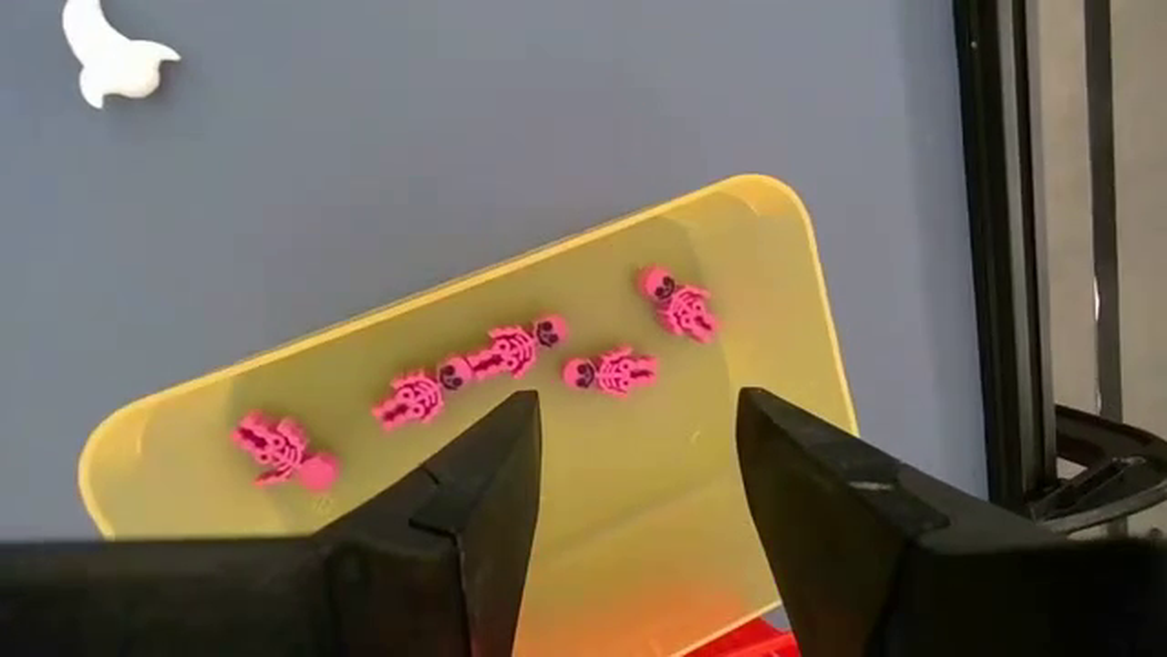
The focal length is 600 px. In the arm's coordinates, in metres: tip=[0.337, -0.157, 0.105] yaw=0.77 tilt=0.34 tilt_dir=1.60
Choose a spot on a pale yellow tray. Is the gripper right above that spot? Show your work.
Pale yellow tray: pixel (766, 274)
Where the gripper would land: (545, 350)
Gap right in the image ≈ 0.064 m
Gap up in the image ≈ 0.026 m
Image right, in the arm's axes = (cos(yaw), sin(yaw)) = (cos(0.77), sin(0.77)) = (0.718, 0.696)
Image up, in the arm's axes = (-sin(yaw), cos(yaw)) = (-0.696, 0.718)
Move = gap right * image right + gap up * image up = 0.064 * (0.718, 0.696) + 0.026 * (-0.696, 0.718) = (0.028, 0.063) m
New position = tip + move = (0.337, -0.157) + (0.028, 0.063) = (0.365, -0.094) m
Distance to move = sqrt(0.028^2 + 0.063^2) = 0.069 m
Lined up (within 0.02 m)? 0.069 >= 0.02, so no
